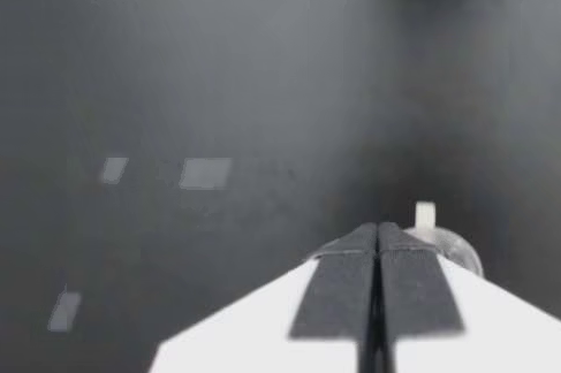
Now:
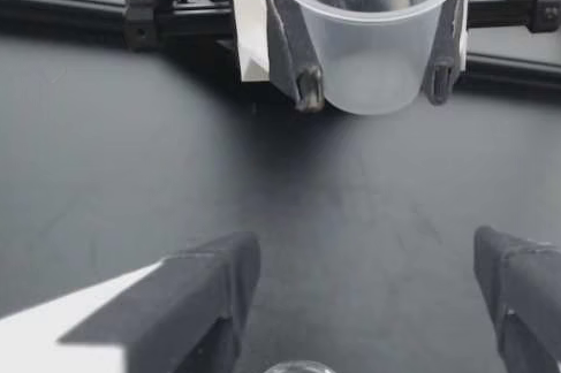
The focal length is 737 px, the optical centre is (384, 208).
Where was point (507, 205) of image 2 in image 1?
out of view
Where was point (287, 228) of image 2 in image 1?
[451, 28]
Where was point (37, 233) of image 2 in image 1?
[223, 42]
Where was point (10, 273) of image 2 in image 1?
[206, 79]
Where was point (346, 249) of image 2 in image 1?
[510, 46]
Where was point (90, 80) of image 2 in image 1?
out of view
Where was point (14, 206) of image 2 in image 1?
[200, 18]
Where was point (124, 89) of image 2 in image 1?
out of view
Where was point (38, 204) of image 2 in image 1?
[220, 15]
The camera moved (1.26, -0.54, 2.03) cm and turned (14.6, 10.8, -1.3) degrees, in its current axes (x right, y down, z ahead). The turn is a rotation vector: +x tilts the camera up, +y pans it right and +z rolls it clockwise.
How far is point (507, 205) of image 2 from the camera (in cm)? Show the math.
Same point in image 1: out of view, so can't triangulate
Estimated depth ≈ 47.1 cm
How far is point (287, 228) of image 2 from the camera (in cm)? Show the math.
Same point in image 1: (451, 28)
Lens distortion: small
Corrected for the turn = (451, 28) rotated by (-14.6, -10.8, 1.3) degrees = (313, 220)
Shift in x = 313 − 287 = 26 px
Pixels from centre = 313 − 384 = -71 px
Depth = (focal length × move right − pixels from centre × move ahead) / shift = (737 × 1.26 − (-71) × 2.03) / 26 = (928.62 − (-144.13)) / 26 = 1072.75 / 26 = 41.3 cm
